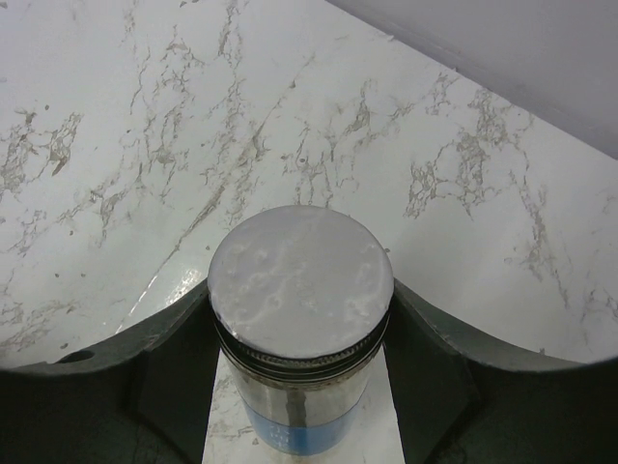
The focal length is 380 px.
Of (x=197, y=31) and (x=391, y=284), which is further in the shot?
(x=197, y=31)

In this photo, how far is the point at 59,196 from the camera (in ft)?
1.093

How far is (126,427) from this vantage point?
0.220 ft

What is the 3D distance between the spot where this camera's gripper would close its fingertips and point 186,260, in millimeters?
196

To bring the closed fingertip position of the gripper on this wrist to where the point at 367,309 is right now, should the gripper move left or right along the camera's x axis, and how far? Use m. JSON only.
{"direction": "right", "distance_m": 0.020}

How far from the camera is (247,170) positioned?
0.329 meters

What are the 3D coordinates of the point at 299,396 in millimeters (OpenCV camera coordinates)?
(-2, 52, 119)

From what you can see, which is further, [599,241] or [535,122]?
[535,122]

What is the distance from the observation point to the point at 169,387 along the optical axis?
0.087 meters

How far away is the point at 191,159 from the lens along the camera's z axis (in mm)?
334

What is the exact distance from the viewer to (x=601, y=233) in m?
0.306

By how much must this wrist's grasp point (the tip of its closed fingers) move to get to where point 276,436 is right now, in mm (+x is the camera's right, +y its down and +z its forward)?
(-11, 65, 9)

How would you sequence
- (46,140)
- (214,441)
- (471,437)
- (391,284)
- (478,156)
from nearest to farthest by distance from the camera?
(471,437), (391,284), (214,441), (478,156), (46,140)

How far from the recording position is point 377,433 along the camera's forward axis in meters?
0.286

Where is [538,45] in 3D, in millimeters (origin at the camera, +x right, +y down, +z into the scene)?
(176, -142, 285)

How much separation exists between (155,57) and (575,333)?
1.423ft

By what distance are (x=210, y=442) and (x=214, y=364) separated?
0.668 feet

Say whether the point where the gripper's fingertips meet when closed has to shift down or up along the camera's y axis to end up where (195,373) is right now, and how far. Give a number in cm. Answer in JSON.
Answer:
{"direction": "down", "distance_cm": 1.9}

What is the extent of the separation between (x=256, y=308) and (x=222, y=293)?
1.2 cm

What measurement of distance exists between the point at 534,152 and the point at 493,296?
130mm

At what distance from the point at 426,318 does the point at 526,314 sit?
248 millimetres

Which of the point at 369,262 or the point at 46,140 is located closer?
the point at 369,262

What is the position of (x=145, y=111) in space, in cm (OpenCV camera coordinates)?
(-14.9, -11.1, 34.4)

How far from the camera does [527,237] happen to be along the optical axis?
1.011 ft

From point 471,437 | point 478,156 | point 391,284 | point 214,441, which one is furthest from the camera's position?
point 478,156

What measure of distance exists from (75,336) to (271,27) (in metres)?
0.324

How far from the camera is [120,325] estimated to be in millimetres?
310
